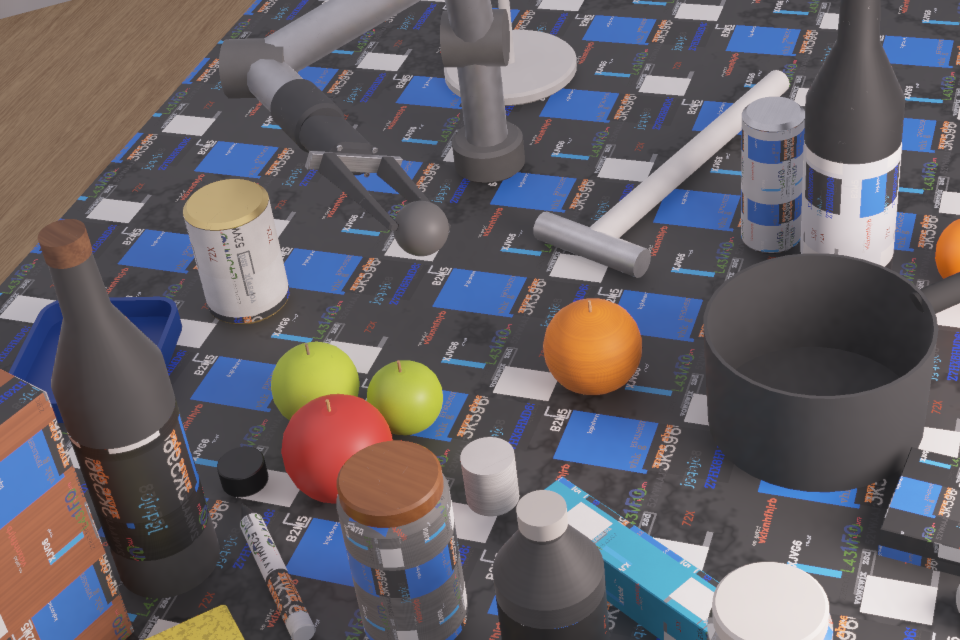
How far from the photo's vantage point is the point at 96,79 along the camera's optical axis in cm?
328.0

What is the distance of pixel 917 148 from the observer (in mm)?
1490

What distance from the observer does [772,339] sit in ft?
4.166

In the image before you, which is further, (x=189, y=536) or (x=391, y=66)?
(x=391, y=66)

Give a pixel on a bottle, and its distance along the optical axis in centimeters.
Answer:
(126, 429), 104.0 centimeters

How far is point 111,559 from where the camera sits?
1.176 metres

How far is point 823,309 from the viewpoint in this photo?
125.3 cm

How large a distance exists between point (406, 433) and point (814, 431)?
12.50 inches

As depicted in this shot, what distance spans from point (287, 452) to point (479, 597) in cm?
18.2

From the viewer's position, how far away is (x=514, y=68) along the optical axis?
1.656m

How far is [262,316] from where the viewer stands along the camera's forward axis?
1.378 meters

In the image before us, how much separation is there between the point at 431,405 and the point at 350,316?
0.185 metres

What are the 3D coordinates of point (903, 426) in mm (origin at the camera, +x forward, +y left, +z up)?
(1136, -307, -77)

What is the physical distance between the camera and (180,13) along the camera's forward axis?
11.407 feet

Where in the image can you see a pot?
[821,352]

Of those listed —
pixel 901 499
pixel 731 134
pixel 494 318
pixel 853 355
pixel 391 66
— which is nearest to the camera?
pixel 901 499

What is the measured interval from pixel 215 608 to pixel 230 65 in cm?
51.5

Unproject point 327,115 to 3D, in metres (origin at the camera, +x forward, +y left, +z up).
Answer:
(1.313, 0.128, 0.171)

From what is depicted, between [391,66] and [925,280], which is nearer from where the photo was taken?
[925,280]
